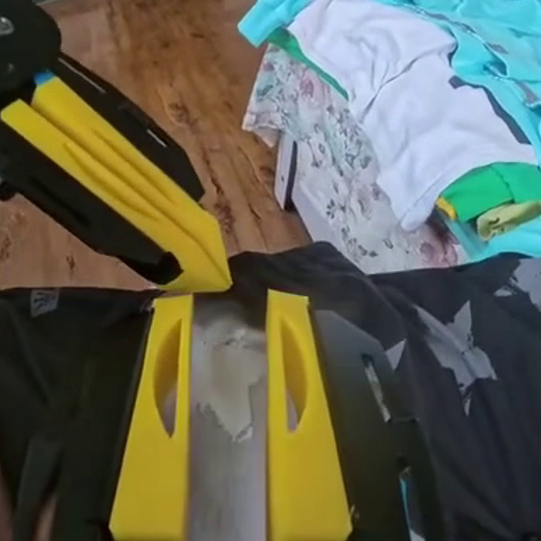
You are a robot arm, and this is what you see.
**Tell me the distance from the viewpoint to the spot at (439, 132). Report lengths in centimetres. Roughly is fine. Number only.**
44

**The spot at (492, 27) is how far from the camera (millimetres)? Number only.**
588

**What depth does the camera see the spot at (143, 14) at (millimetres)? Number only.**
2025

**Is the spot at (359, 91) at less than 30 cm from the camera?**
No

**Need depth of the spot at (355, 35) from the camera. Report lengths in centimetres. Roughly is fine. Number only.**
56

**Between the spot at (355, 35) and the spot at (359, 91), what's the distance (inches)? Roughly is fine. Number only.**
4

